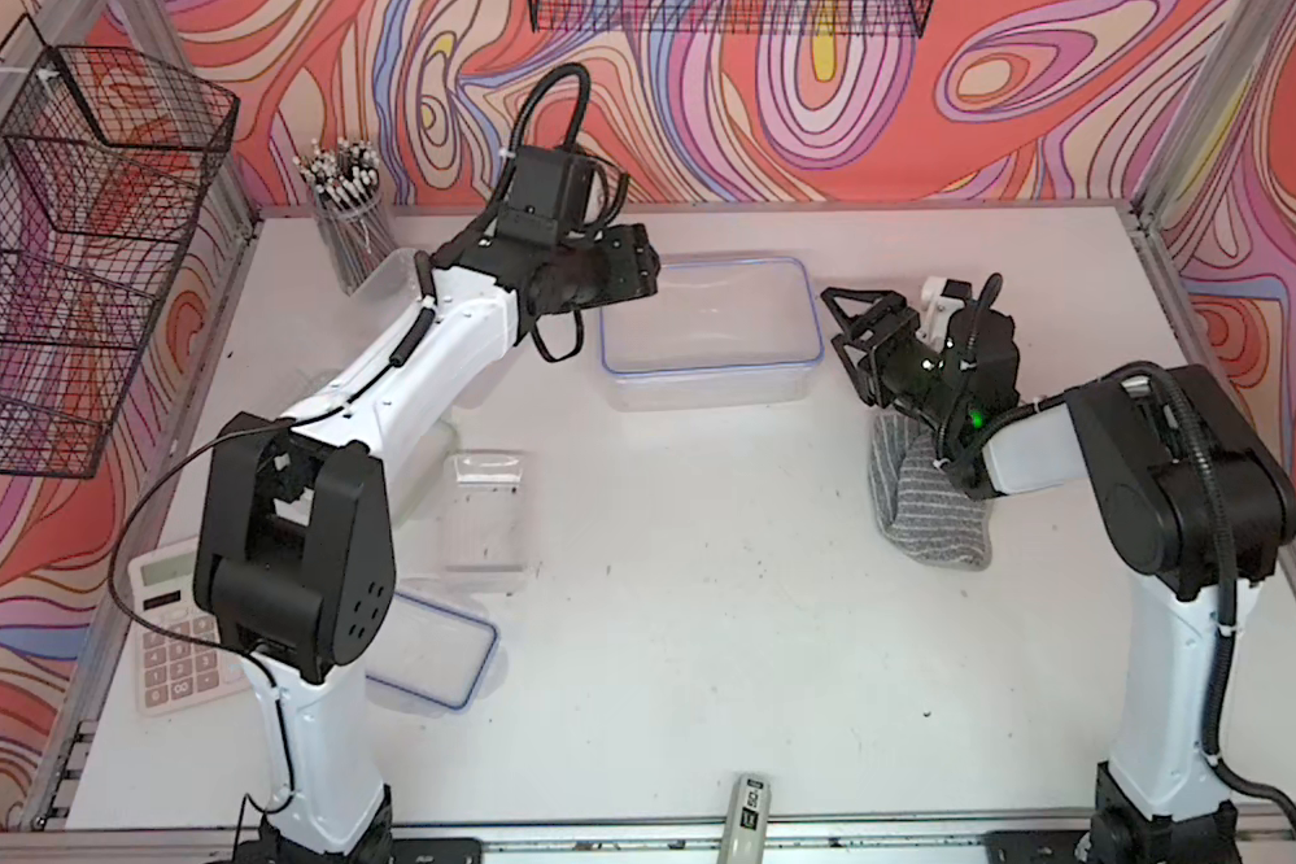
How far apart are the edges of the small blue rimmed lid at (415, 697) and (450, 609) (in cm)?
7.9
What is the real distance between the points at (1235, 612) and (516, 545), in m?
0.60
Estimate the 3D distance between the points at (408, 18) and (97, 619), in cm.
69.6
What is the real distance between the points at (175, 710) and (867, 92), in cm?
95.9
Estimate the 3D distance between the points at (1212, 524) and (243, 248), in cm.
112.5
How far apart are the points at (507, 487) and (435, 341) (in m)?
0.41
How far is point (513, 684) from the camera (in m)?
0.85
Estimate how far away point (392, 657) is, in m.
0.86
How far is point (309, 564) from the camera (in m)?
0.50
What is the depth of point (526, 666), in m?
0.86
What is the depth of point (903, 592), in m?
0.90
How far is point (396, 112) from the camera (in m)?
1.15
